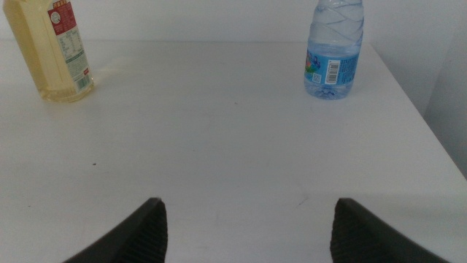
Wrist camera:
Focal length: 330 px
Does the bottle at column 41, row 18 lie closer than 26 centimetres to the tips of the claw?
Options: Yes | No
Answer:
No
